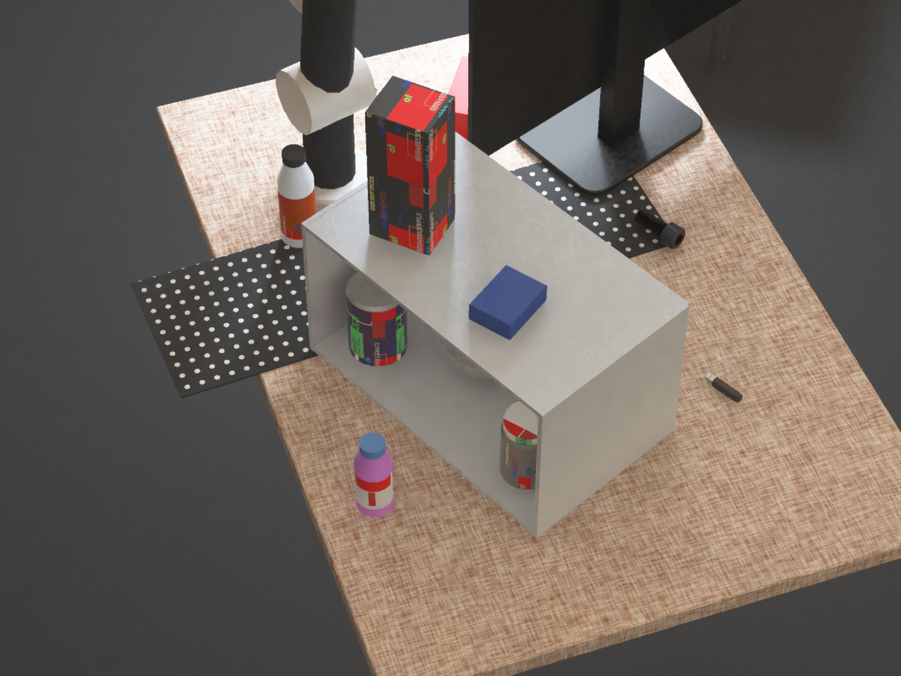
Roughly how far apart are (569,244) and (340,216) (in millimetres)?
272

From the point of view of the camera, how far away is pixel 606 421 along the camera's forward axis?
8.512ft

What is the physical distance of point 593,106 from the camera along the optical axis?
3108 millimetres

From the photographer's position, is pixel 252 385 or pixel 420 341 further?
pixel 252 385

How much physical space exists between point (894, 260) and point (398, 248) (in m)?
1.46

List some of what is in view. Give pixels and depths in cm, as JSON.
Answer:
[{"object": "monitor", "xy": [579, 83], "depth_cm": 296.0}, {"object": "box", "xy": [411, 165], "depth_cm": 253.0}]

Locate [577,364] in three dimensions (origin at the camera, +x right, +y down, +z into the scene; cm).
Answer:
(14.1, 3.0, 252.0)

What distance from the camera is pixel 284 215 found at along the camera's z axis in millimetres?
2908

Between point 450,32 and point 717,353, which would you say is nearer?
point 717,353

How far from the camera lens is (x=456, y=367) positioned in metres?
2.80

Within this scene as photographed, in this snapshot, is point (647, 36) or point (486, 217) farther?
point (647, 36)

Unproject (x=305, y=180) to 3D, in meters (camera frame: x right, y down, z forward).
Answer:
(-0.183, -0.199, 2.867)

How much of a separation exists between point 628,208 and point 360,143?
14.92 inches

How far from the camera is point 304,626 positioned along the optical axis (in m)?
3.36

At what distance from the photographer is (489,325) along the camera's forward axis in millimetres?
2546

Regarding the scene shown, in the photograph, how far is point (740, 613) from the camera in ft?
11.07

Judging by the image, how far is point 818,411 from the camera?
2768 millimetres

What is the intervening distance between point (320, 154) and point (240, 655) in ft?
2.70
